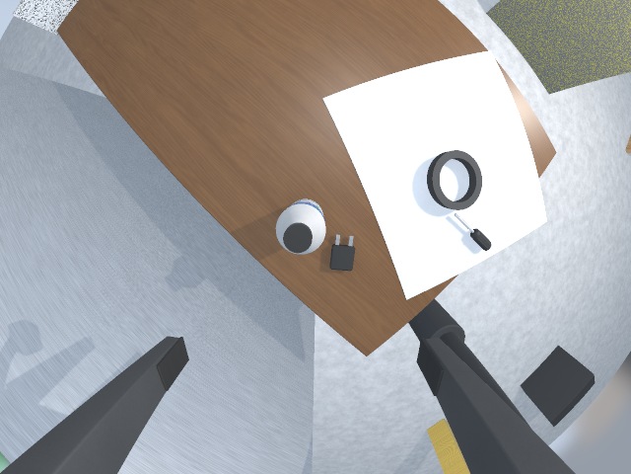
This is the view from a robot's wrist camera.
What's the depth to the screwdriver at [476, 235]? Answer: 421mm.
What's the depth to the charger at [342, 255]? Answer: 436mm.
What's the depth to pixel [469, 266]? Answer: 454mm.
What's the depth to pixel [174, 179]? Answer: 827mm.
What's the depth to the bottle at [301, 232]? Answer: 270mm.
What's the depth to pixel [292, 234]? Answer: 271mm.
